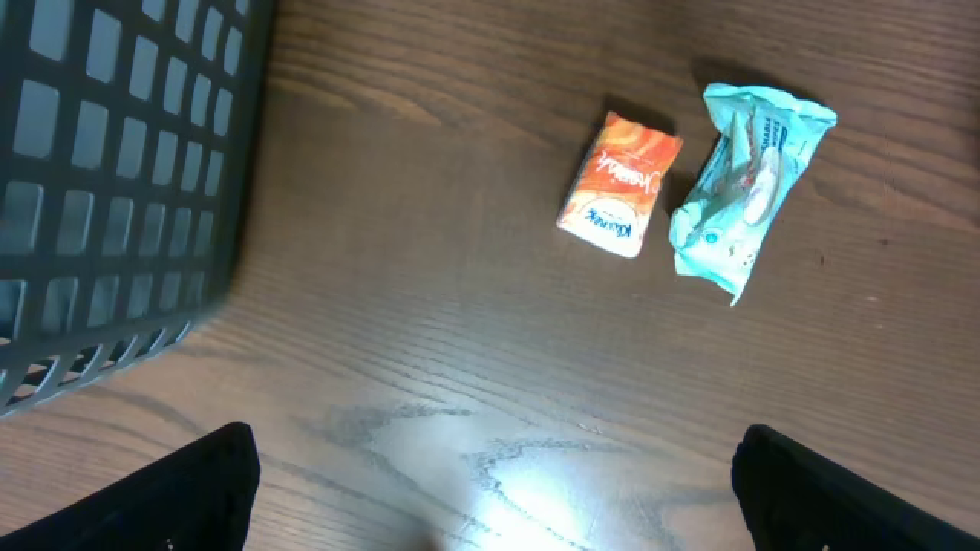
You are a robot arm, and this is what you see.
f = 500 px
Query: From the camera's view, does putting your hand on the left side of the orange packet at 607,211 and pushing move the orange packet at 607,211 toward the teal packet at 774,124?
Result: yes
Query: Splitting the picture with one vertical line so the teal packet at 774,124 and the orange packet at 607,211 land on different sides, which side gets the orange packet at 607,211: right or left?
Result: left
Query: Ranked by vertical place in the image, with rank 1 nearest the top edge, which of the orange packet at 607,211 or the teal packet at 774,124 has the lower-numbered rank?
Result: the teal packet
